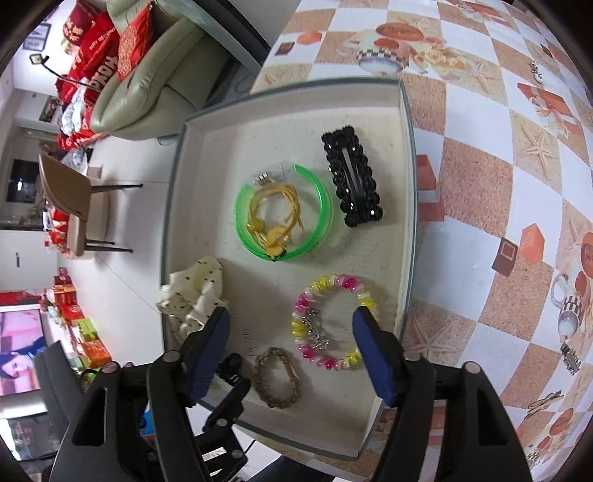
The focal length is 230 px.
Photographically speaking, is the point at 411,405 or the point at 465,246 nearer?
the point at 411,405

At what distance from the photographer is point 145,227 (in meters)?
1.187

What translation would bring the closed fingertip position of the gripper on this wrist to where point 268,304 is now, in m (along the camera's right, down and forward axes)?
(-0.019, 0.005, 0.052)

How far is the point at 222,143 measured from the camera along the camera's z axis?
0.681 ft

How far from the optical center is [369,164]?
15.2 centimetres

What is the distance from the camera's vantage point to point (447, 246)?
132mm

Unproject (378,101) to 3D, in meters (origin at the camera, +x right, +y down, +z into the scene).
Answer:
(0.069, -0.119, 0.140)

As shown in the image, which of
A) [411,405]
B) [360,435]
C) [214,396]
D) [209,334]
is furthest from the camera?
[214,396]

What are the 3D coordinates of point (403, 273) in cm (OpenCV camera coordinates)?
(7.6, 1.3, 14.1)

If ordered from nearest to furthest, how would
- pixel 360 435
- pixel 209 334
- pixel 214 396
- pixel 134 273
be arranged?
pixel 209 334
pixel 360 435
pixel 214 396
pixel 134 273

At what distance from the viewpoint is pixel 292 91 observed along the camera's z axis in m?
0.148

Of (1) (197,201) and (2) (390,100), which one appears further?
(1) (197,201)

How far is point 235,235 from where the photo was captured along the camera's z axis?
196 millimetres

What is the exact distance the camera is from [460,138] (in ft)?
0.403

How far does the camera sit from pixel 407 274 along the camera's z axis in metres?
0.120

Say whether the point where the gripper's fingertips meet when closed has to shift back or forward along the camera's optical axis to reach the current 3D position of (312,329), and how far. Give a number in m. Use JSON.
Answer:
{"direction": "forward", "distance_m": 0.036}

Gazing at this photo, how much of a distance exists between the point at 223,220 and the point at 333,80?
0.500ft

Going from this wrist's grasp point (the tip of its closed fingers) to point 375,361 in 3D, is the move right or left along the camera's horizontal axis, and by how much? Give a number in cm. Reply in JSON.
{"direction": "right", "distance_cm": 3.4}

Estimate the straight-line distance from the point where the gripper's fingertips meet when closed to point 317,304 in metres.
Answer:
0.041

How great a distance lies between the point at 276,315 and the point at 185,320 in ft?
0.265

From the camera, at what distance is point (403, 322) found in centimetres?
11.6

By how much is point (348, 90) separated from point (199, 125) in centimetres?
15.3

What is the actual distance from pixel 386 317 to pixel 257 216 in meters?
0.126

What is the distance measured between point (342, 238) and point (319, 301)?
0.049 metres

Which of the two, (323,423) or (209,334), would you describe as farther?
(323,423)

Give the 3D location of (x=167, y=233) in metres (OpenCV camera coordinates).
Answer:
(-0.119, -0.020, 0.197)

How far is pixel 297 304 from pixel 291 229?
0.182 feet
